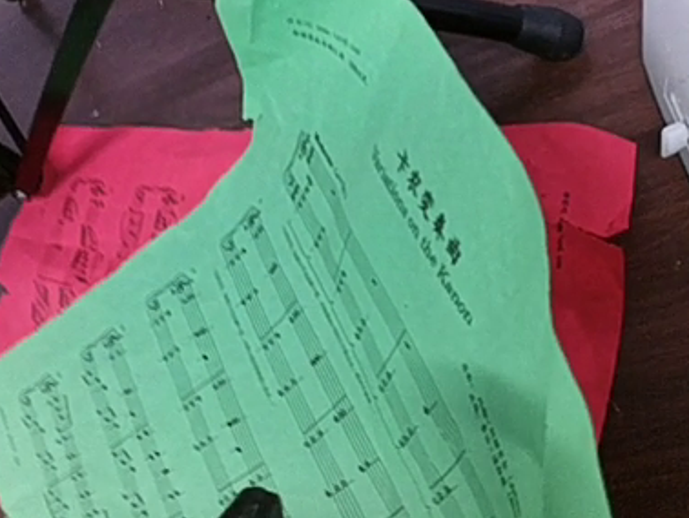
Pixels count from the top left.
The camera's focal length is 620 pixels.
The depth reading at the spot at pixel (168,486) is 22.0 centimetres.
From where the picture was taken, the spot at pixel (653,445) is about 15.4 centimetres away.
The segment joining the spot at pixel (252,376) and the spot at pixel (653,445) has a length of 13.5 centimetres.
